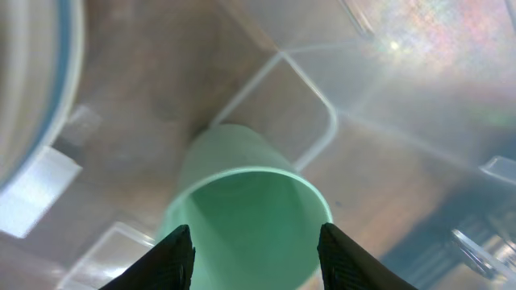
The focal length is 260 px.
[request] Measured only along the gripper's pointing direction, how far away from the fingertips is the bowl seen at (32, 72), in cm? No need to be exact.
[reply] 8 cm along the approach axis.
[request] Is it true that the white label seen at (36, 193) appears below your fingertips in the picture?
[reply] No.
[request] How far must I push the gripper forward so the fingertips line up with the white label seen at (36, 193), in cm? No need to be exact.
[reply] Around 7 cm to go.
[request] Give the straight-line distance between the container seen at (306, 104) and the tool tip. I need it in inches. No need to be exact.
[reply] About 5 in from the container seen at (306, 104).
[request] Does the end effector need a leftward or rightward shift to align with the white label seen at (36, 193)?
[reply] Confirmed: left.
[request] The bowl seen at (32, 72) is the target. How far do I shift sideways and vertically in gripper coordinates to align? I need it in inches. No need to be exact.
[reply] The alignment correction needed for the bowl seen at (32, 72) in the gripper frame is 5 in to the left and 2 in up.
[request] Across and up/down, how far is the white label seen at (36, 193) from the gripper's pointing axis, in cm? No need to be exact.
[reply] It's 15 cm to the left and 3 cm down.
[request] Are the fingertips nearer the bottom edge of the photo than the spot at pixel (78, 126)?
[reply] Yes.
